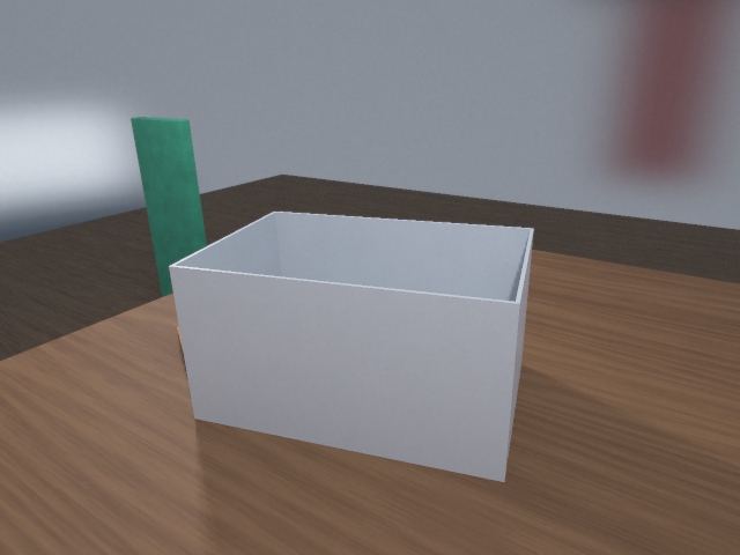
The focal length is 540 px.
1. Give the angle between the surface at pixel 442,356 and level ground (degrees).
approximately 90°
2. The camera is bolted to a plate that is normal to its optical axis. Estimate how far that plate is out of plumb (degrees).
approximately 21°
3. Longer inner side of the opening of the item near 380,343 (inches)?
approximately 10.9 inches
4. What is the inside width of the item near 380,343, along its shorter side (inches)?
approximately 7.1 inches
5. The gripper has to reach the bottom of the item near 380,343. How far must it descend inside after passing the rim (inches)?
approximately 5.9 inches
